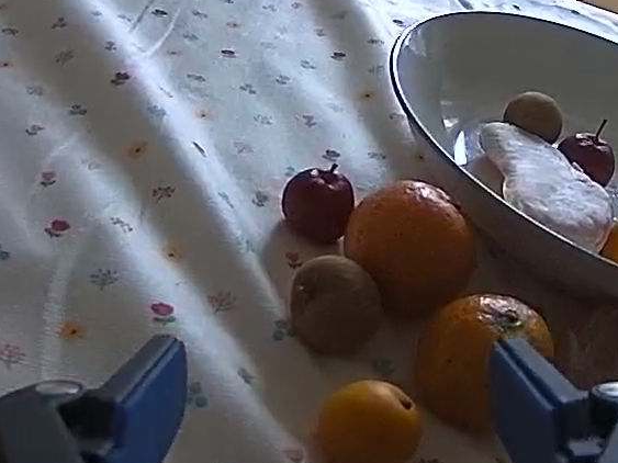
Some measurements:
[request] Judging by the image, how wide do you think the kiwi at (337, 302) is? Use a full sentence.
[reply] The width across the kiwi at (337, 302) works out to 2.6 centimeters.
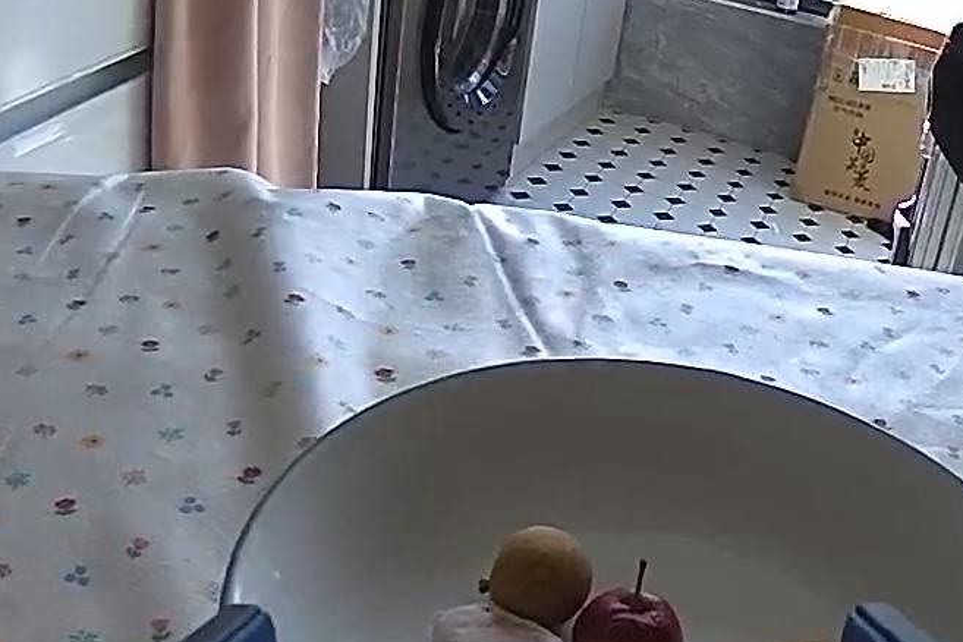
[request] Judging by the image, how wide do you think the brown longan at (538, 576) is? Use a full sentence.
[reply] The width across the brown longan at (538, 576) works out to 2.5 centimeters.
